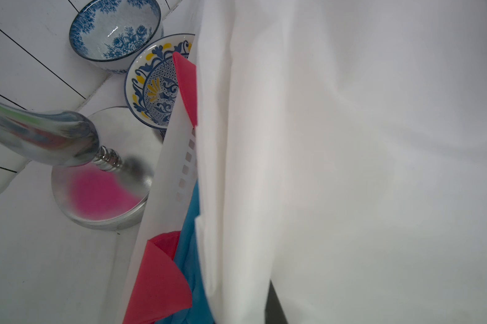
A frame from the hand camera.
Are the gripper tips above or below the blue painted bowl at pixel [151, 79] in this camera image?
Below.
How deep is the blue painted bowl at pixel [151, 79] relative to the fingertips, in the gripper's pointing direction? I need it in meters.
0.216 m.
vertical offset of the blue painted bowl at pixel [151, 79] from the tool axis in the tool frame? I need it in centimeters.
Up by 6.3 cm.
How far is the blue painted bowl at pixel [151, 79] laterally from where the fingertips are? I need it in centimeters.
Left by 11.3 cm.
